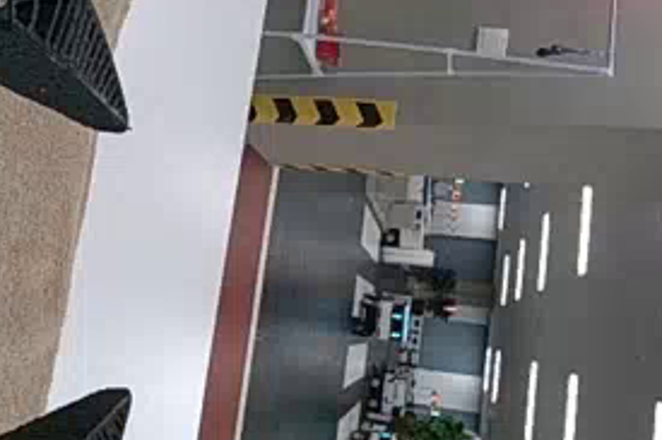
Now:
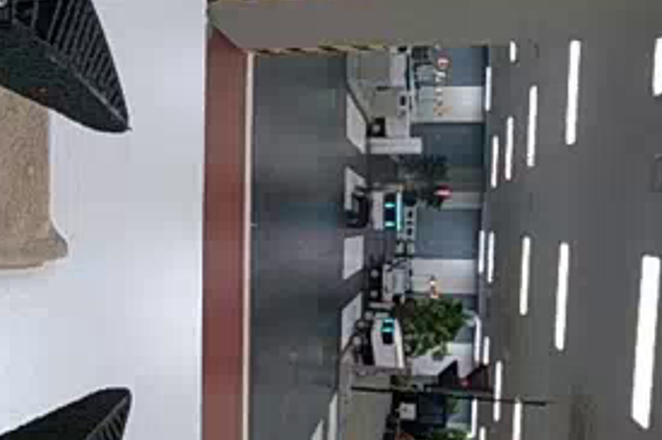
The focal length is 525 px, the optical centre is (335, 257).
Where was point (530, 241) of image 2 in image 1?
[538, 367]
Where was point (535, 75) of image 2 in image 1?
[548, 203]
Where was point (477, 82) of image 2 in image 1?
[492, 202]
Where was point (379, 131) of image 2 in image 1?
[393, 241]
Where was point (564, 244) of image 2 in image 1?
[574, 375]
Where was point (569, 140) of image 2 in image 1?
[580, 271]
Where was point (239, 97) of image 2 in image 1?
[261, 205]
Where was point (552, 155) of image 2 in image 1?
[562, 283]
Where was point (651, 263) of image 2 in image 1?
out of view
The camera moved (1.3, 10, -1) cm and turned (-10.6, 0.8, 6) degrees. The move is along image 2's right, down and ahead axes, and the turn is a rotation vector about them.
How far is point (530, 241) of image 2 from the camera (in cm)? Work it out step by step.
Same point in image 1: (538, 367)
Lens distortion: small
Corrected for the turn = (538, 367) rotated by (10.6, -0.8, -6) degrees = (531, 247)
Disparity in y = 247 − 241 = 6 px, too small to triangulate
Depth ≈ 801.7 cm
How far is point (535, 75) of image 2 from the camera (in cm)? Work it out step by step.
Same point in image 1: (548, 203)
Lens distortion: small
Corrected for the turn = (548, 203) rotated by (10.6, -0.8, -6) degrees = (536, 80)
Disparity in y = 80 − 75 = 5 px, too small to triangulate
Depth ≈ 792.8 cm
